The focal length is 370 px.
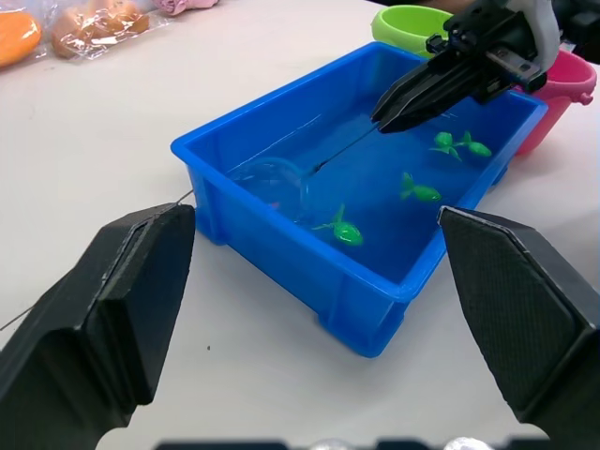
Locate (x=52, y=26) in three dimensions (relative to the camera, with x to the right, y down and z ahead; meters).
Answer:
(-0.329, -0.263, 0.481)

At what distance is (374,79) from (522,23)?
0.17 metres

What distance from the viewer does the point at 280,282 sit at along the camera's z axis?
0.25 meters

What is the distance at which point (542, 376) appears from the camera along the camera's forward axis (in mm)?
61

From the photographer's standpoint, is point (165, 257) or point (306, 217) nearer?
point (165, 257)

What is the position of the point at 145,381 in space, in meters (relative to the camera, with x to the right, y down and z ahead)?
(-0.028, 0.029, 0.067)

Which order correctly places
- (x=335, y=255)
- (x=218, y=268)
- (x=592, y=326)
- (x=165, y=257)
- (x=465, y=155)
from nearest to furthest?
(x=592, y=326) < (x=165, y=257) < (x=335, y=255) < (x=218, y=268) < (x=465, y=155)

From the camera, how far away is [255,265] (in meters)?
0.27

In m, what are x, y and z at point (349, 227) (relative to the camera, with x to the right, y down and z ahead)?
(0.039, 0.003, 0.280)

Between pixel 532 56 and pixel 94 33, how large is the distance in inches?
20.86

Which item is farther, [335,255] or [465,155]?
[465,155]

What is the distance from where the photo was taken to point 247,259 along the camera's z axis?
10.58 inches

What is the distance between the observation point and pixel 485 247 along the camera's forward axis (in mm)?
77

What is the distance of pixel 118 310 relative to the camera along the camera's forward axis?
0.06 metres

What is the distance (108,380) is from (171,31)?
2.019 ft

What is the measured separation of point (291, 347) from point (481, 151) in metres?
0.25

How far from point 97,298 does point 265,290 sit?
20.3 centimetres

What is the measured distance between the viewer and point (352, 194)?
12.35 inches

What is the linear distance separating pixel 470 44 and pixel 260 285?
0.21 metres

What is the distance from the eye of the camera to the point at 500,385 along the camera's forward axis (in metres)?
0.07

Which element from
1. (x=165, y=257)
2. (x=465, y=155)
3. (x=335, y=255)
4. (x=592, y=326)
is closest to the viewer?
(x=592, y=326)

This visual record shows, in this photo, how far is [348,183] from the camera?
32.4cm

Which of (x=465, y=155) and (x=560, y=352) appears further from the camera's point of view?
(x=465, y=155)
